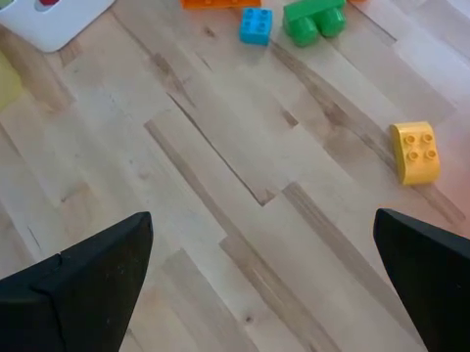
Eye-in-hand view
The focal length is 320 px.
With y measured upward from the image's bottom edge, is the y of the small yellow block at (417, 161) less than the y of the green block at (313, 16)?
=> Yes
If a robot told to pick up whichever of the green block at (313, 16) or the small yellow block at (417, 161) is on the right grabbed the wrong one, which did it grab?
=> The green block
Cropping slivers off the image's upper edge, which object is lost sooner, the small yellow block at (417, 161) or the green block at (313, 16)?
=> The green block
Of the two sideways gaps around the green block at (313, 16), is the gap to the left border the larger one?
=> Yes
